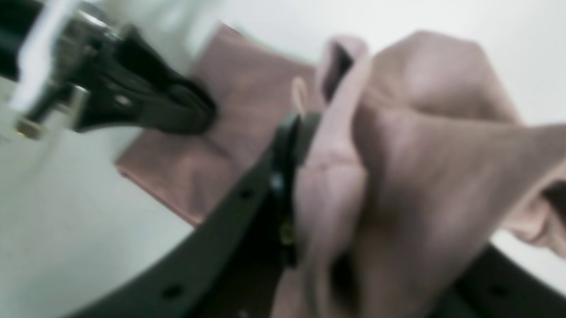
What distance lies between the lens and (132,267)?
33.3 centimetres

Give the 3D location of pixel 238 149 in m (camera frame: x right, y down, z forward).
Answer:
(-0.037, -0.008, 0.331)

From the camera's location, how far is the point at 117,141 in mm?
365

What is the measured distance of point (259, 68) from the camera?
1.119 feet

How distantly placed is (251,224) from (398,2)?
12.71 inches

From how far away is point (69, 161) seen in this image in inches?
14.65

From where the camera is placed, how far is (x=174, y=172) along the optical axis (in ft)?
1.117

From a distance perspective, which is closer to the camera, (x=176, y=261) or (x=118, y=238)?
(x=176, y=261)

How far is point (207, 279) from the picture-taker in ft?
0.205

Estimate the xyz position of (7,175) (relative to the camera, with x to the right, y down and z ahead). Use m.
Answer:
(-0.251, 0.015, 0.381)

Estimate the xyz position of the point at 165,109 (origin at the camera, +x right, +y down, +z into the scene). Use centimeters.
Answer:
(-8.3, -3.6, 28.4)

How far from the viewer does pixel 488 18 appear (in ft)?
1.038

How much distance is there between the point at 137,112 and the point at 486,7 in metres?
0.310

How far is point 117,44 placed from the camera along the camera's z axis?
0.256m

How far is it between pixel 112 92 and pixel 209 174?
4.16 inches

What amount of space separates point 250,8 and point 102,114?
17.5 cm

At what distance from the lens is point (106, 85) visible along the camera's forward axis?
0.252 meters

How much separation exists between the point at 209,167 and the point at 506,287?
296mm

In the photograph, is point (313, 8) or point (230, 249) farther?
point (313, 8)
